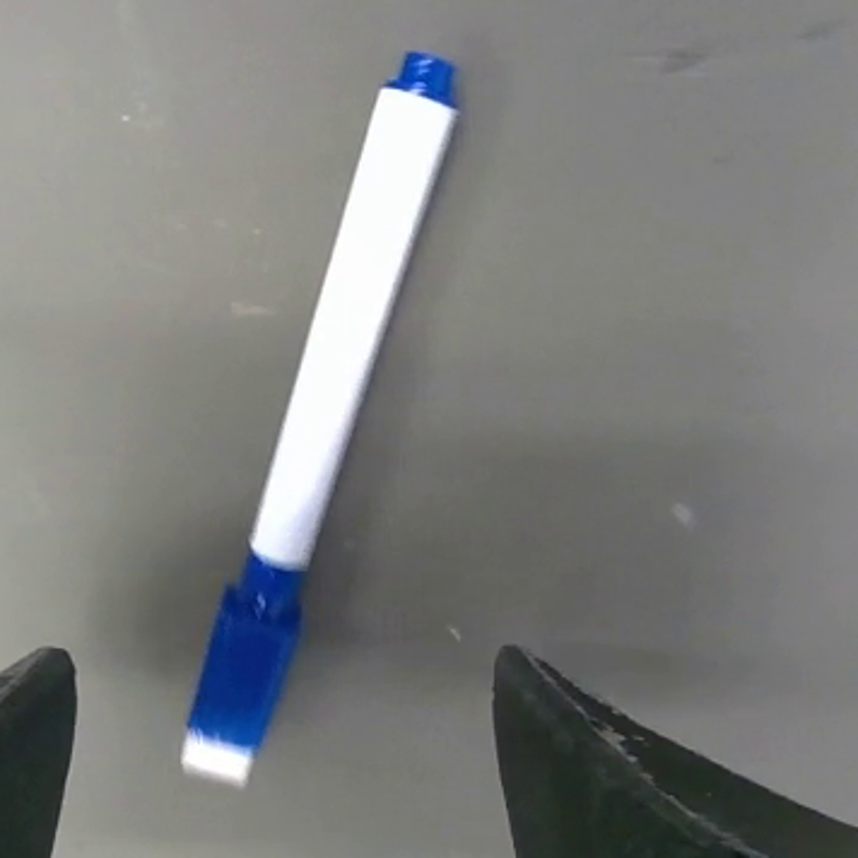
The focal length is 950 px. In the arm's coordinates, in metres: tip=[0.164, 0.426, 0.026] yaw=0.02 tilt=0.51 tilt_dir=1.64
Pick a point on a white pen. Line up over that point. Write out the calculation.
White pen: at (343, 343)
Where the gripper would land: (282, 668)
Error right in the picture ≈ 0.008 m
Error up in the picture ≈ 0.051 m
Picture right, in the arm's axes = (cos(yaw), sin(yaw)) = (cos(0.02), sin(0.02)) = (1.000, 0.020)
Picture up, in the arm's axes = (-sin(yaw), cos(yaw)) = (-0.020, 1.000)
Move = error right × picture right + error up × picture up = 0.008 × (1.000, 0.020) + 0.051 × (-0.020, 1.000) = (0.007, 0.051) m
Goal = tip + move = (0.164, 0.426) + (0.007, 0.051) = (0.171, 0.477) m
Length of the move = √(0.007² + 0.051²) = 0.051 m
Lined up before the move (within 0.02 m)? 0.051 ≥ 0.02, so no
